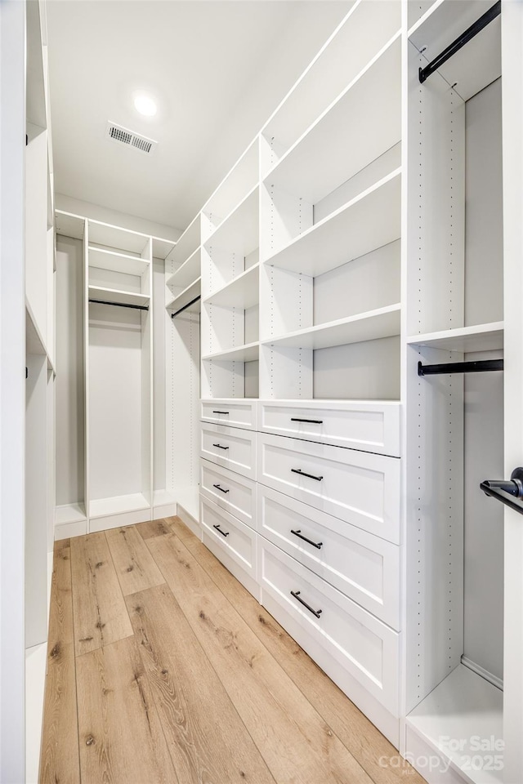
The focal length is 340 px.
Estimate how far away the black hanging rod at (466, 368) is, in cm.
93.5
